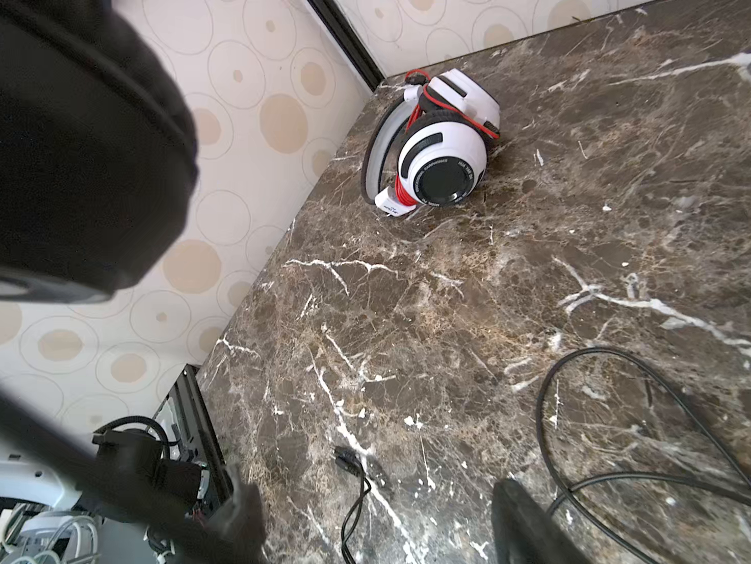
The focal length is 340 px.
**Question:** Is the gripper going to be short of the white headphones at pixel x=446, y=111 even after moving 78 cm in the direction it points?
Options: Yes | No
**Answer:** No

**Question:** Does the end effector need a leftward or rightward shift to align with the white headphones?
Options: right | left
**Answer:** right

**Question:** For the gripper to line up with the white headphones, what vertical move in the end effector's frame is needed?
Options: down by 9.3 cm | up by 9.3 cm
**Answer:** up by 9.3 cm

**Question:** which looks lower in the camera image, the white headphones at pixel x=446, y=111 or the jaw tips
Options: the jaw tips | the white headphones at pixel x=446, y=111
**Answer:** the jaw tips

